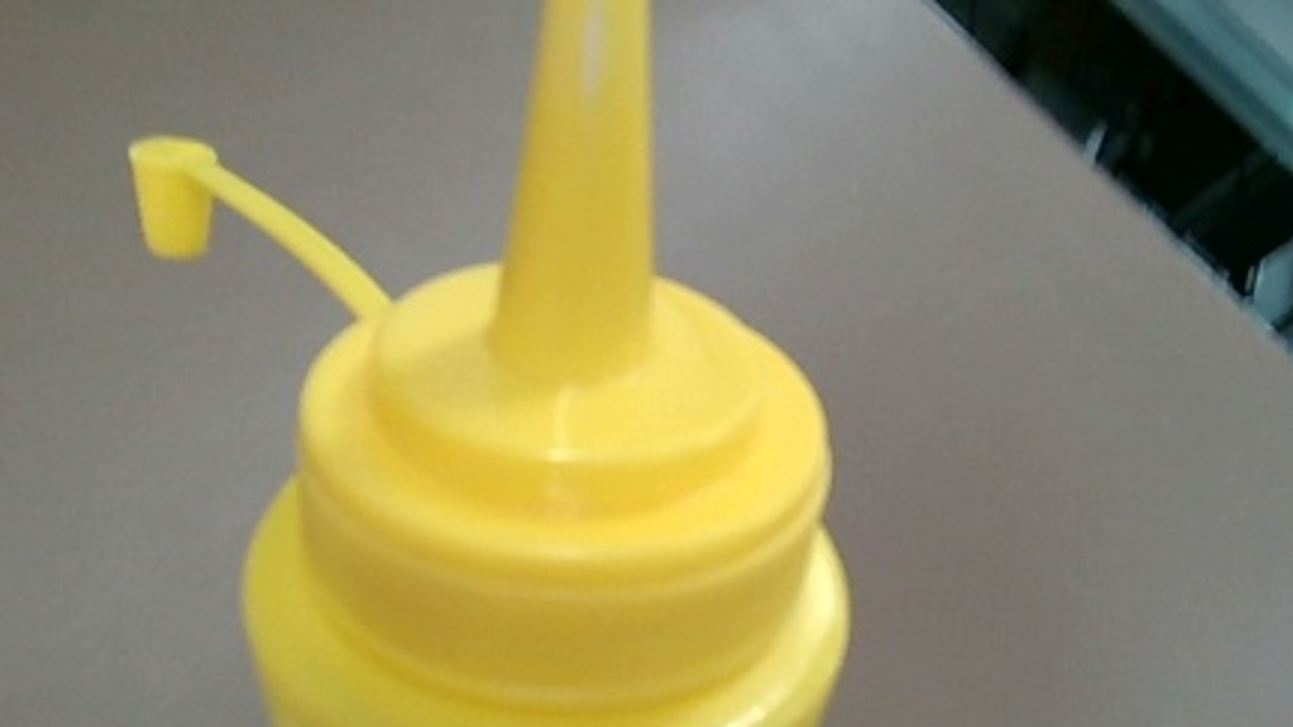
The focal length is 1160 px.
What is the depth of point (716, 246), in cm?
54.8
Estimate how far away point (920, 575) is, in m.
0.495
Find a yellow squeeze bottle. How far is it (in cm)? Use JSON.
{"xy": [543, 599], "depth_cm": 7.0}
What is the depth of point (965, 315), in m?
0.627
